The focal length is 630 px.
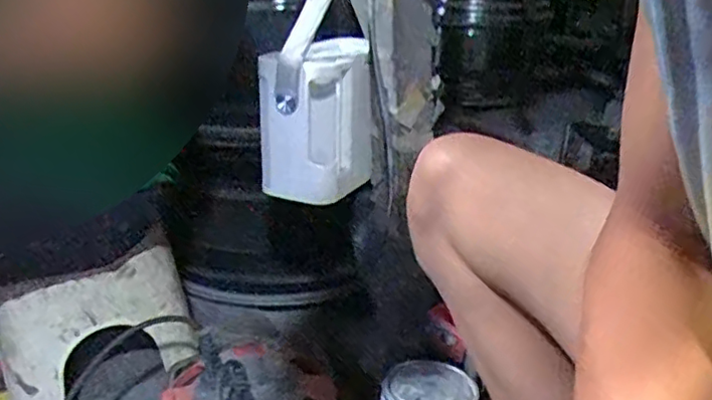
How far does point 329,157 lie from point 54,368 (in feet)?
1.33

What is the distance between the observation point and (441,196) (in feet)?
1.75

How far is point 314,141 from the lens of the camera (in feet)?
2.28

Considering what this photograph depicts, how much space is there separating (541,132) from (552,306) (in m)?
0.36

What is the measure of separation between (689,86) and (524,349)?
28.4 centimetres

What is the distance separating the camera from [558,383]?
0.49 m

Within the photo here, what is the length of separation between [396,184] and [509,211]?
10.33 inches

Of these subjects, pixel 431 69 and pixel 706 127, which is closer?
pixel 706 127

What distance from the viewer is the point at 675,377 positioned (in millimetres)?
305

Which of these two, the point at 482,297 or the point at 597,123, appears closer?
the point at 482,297

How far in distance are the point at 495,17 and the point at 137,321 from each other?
1.865ft

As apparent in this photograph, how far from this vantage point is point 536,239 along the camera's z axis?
0.48 meters

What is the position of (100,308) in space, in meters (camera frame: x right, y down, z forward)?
(-0.304, 0.129, 0.754)

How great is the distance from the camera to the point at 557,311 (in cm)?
49.6

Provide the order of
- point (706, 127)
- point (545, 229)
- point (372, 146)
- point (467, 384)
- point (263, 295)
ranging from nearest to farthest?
point (706, 127) < point (545, 229) < point (467, 384) < point (372, 146) < point (263, 295)

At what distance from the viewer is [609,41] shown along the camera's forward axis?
0.81 metres

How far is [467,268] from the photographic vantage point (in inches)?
20.90

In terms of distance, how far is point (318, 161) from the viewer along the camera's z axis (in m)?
0.70

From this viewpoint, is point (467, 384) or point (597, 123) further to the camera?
point (597, 123)

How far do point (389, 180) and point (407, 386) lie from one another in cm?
23.5

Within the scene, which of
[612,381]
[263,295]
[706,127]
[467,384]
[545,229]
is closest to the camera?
[706,127]

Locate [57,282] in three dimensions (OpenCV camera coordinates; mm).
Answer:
(-340, 95, 723)

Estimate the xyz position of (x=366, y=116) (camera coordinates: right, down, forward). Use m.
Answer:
(0.012, -0.099, 0.750)
